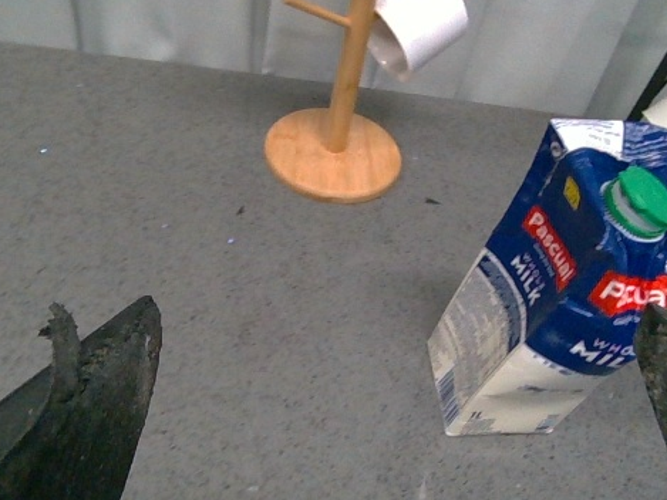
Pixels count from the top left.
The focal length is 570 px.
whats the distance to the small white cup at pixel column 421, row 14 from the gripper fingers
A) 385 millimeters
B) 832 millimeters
A) 385 millimeters

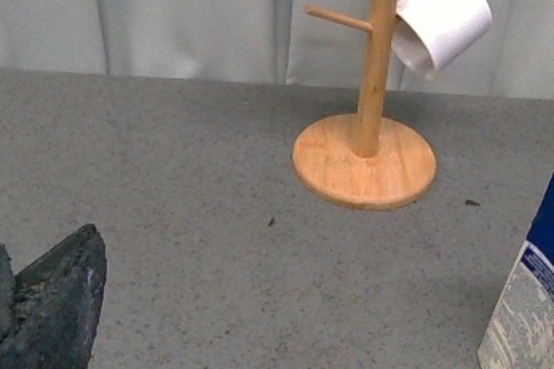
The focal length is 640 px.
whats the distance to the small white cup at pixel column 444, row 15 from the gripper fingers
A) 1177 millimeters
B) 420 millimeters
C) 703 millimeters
B) 420 millimeters

